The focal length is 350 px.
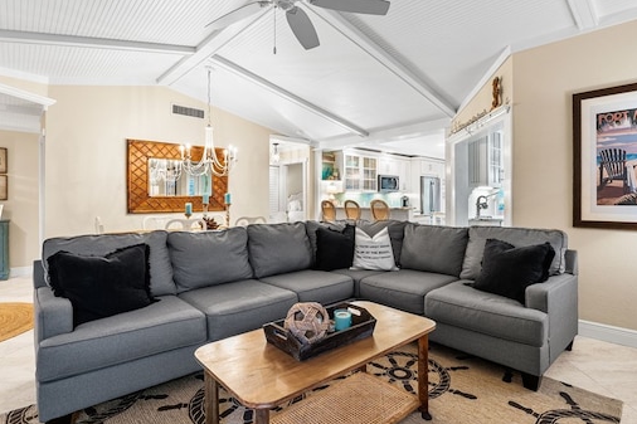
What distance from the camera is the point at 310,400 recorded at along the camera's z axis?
6.63ft

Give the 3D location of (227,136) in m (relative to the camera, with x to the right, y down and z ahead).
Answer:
(-1.67, -1.41, 6.61)

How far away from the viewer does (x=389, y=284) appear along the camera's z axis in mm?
2944

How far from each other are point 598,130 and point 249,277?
127 inches

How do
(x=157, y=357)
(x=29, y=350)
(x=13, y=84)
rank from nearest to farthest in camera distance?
(x=157, y=357)
(x=29, y=350)
(x=13, y=84)

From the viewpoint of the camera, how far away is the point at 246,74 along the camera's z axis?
5.19 meters

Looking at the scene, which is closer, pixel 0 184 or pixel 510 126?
pixel 510 126

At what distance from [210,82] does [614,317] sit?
578 cm

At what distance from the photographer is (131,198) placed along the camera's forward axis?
18.5ft

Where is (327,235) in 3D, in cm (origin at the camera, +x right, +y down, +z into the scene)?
(10, 23, 350)

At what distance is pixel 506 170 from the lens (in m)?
3.44

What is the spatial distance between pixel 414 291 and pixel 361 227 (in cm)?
116

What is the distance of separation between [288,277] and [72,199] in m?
3.86

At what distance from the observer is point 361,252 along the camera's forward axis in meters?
3.51

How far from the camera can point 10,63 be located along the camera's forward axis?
4.33 m

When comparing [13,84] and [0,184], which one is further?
[0,184]

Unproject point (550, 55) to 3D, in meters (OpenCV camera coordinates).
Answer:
(2.11, -1.41, 3.00)

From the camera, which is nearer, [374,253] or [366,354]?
[366,354]

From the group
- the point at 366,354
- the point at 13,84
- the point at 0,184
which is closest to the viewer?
the point at 366,354

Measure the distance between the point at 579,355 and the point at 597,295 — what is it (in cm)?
62

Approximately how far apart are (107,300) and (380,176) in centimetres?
744

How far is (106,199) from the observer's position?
17.9 ft

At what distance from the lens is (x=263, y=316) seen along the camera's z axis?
8.34 feet
